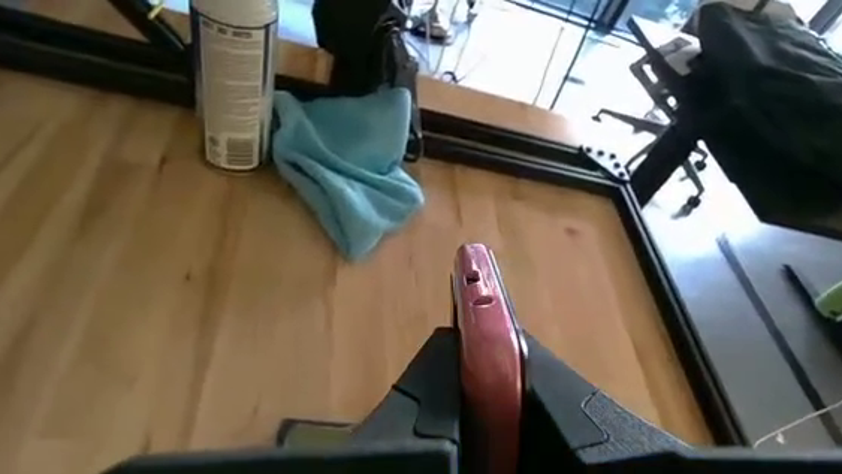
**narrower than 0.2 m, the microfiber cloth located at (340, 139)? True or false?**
True.

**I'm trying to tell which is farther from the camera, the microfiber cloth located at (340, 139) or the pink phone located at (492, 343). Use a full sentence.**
Of the pair the microfiber cloth located at (340, 139) and the pink phone located at (492, 343), the one farther out is the microfiber cloth.

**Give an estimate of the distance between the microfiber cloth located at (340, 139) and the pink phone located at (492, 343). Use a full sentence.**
The Euclidean distance from the microfiber cloth located at (340, 139) to the pink phone located at (492, 343) measures 0.444 m.

